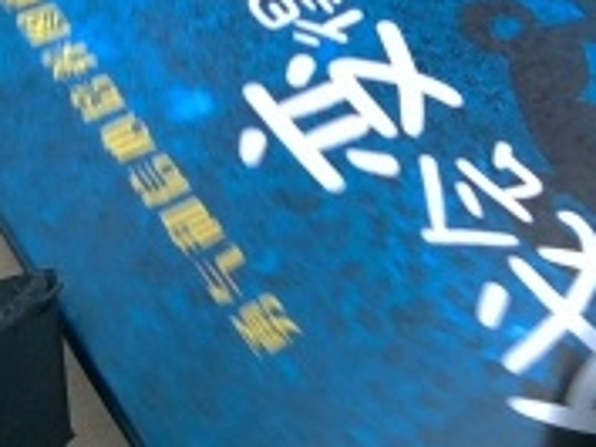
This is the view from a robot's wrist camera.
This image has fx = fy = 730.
Q1. Taking depth into account, what's the distance between point [473, 257] and point [173, 438]?
[A] 5.5 cm
[B] 3.5 cm
[C] 2.2 cm
[D] 1.4 cm
A1. [A] 5.5 cm

Q2. How far off is point [308, 297] from point [365, 418]?
A2. 2.0 cm

Q3. Looking at this photo, is point [207, 85] or point [365, 418] farther from where the picture was taken?
[A] point [207, 85]
[B] point [365, 418]
A3. [A] point [207, 85]

Q4. Measure the straight-line distance from point [112, 327] to point [207, 85].
[A] 3.0 cm
[B] 5.5 cm
A4. [B] 5.5 cm

Q5. Is it the case that point [173, 438] lies farther from the camera than point [473, 257]?
[A] No
[B] Yes
A5. [A] No

Q6. From where this photo was taken, how far away is point [308, 297]?
[A] 18.8 cm
[B] 10.7 cm
A6. [B] 10.7 cm

Q7. Tell which is farther away: point [112, 327] or point [149, 95].
[A] point [112, 327]
[B] point [149, 95]
A7. [B] point [149, 95]

